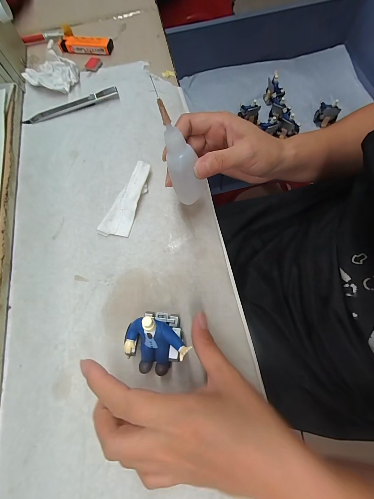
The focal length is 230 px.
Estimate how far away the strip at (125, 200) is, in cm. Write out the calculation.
Edges: (149, 164), (105, 236)
Actual size ≈ 9.5 cm
Apparent size = √((149 - 105)² + (236 - 164)²) = 84 px
Depth = focal length · actual size / apparent size = 230 · 9.5 / 84 = 26.0 cm
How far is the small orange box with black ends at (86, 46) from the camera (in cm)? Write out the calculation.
Edges: (58, 43), (113, 47)
Actual size ≈ 8.4 cm
Apparent size = √((113 - 58)² + (47 - 43)²) = 55 px
Depth = focal length · actual size / apparent size = 230 · 8.4 / 55 = 35.1 cm
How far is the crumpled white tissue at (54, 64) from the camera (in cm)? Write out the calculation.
Edges: (46, 53), (79, 81)
Actual size ≈ 6.3 cm
Apparent size = √((79 - 46)² + (81 - 53)²) = 43 px
Depth = focal length · actual size / apparent size = 230 · 6.3 / 43 = 33.7 cm
